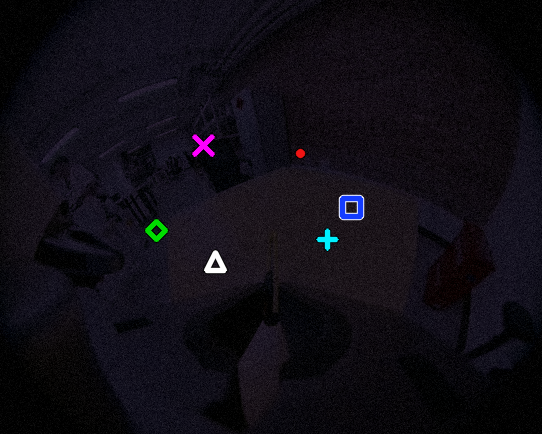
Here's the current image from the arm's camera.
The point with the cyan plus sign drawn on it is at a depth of 21cm.
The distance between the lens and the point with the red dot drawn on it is 174cm.
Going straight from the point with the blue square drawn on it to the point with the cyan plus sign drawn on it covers 13cm.
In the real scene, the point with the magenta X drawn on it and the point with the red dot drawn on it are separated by 134cm, point to point.
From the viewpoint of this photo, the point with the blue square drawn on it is 28cm away.
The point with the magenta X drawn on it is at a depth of 132cm.
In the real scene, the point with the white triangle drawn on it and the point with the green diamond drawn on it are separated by 244cm, point to point.
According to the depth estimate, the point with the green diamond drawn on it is 174cm from the camera.
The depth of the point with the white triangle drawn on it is 21cm.
